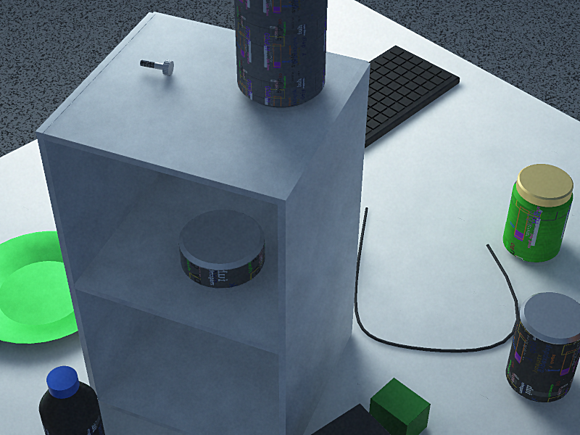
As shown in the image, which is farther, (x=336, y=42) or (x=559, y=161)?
(x=336, y=42)

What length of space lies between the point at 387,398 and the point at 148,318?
304mm

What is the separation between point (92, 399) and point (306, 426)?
0.241 meters

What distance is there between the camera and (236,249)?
98.7cm

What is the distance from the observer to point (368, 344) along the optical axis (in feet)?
3.936

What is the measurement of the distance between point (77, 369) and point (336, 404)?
300 millimetres

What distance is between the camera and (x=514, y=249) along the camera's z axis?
1.293m

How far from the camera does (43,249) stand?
129.9 cm

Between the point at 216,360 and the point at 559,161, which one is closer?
the point at 216,360

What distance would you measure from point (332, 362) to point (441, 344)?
0.141m

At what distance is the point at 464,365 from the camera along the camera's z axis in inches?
46.34

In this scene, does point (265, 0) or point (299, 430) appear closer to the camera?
point (265, 0)

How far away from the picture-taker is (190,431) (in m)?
1.101

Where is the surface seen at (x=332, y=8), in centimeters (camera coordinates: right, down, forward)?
(7.3, -36.0, 174.5)

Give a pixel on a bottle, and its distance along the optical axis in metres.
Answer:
[69, 405], 0.992 metres

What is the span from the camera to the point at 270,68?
2.838ft

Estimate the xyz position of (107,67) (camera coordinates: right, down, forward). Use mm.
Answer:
(-170, -139, 944)

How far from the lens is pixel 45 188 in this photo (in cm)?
140.0
